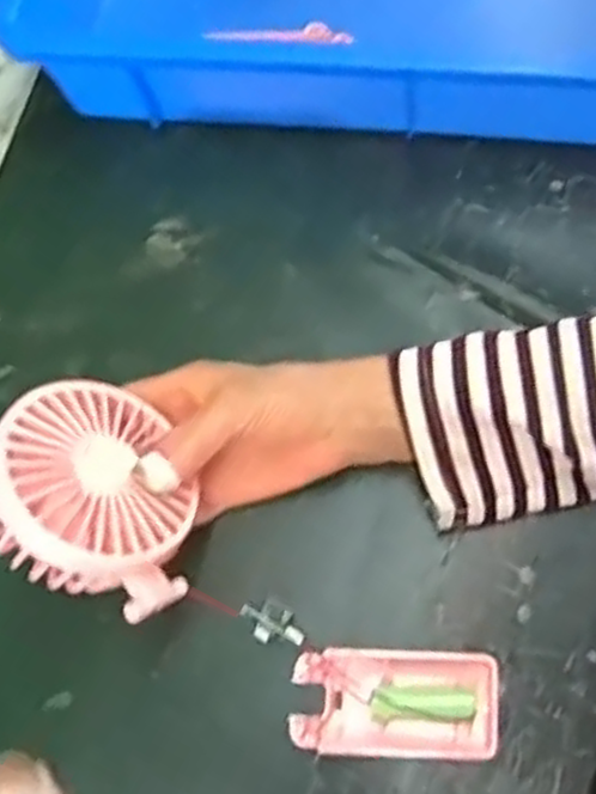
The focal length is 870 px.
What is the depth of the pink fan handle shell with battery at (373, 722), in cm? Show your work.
Opposite edges: (287, 718), (500, 726)
Real size ≈ 10.1 cm
Apparent size = √((500 - 287)² + (726 - 718)²) = 213 px
Distance from the camera = focal length × real size / apparent size = 870 × 10.1 / 213 = 41.3 cm
